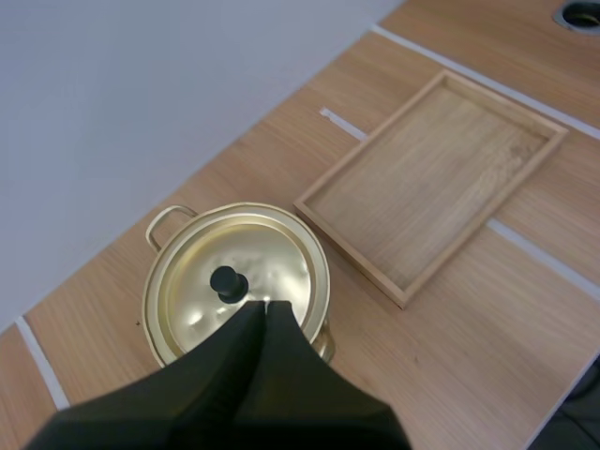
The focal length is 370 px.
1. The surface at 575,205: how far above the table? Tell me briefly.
The surface at 575,205 is 0 inches above the table.
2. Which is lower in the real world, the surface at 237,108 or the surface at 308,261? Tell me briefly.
Of the surface at 237,108 and the surface at 308,261, the surface at 237,108 is lower.
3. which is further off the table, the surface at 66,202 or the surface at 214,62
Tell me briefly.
The one that's higher is the surface at 214,62.
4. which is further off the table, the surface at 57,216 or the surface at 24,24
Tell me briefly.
The one that's higher is the surface at 24,24.
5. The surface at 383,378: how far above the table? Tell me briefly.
Relative to the table, the height of the surface at 383,378 is 0 inches.
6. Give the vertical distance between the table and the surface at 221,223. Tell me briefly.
Relative to the table, the height of the surface at 221,223 is 3 inches.
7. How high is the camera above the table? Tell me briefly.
The lens's height over the table is 14 inches.
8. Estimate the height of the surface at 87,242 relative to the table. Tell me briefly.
Measured up from the table, the surface at 87,242 is at 1 inch.
